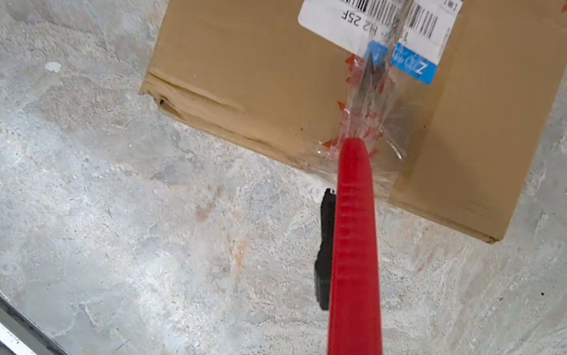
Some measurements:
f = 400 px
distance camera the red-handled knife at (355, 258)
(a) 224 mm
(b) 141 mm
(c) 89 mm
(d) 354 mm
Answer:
c
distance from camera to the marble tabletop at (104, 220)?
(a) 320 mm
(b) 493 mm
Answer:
a
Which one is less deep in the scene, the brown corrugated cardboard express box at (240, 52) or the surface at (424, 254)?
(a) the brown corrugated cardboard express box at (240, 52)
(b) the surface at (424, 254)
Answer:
a
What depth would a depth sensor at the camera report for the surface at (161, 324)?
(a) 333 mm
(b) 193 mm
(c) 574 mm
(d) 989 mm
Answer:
a
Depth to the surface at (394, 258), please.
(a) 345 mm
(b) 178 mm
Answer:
a
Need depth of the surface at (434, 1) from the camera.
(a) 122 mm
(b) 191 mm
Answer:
b
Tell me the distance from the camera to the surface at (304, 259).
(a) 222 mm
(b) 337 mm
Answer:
b
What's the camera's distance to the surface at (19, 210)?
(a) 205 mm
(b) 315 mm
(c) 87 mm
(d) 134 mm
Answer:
b
